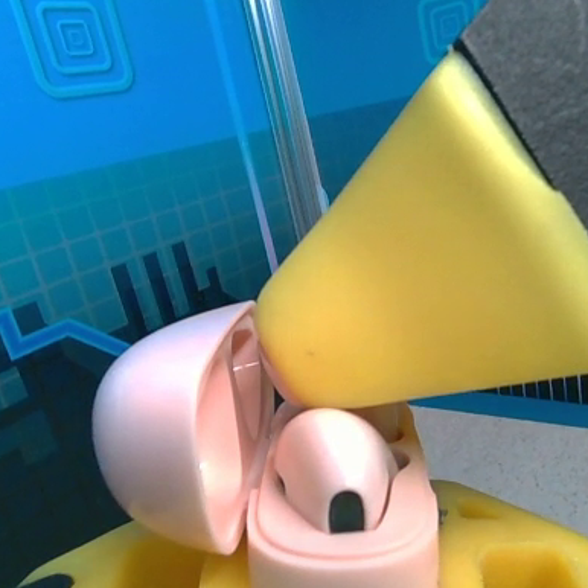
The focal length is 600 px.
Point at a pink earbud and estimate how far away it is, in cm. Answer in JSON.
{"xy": [334, 462], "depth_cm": 5.9}
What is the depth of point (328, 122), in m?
0.83
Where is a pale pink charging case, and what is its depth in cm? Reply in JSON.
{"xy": [185, 424], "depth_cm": 5.6}
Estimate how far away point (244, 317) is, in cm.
8.1
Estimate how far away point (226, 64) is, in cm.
77.7
